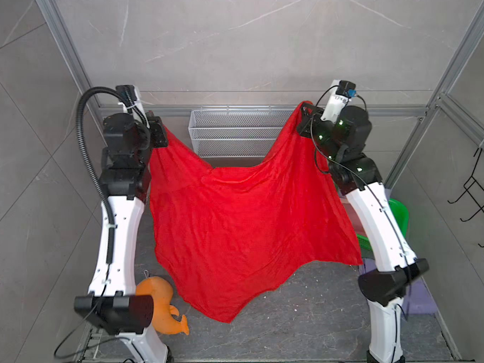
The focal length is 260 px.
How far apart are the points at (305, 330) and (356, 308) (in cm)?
19.9
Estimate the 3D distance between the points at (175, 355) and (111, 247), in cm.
50.4
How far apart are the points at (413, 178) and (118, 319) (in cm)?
113.7
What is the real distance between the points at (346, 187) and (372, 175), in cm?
5.5
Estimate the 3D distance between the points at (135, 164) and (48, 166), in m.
0.387
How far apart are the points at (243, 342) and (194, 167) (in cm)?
56.0
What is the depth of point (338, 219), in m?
0.711
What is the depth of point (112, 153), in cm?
50.0
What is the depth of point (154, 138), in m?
0.611
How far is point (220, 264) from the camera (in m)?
0.777
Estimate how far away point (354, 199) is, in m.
0.548
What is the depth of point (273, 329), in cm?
84.8
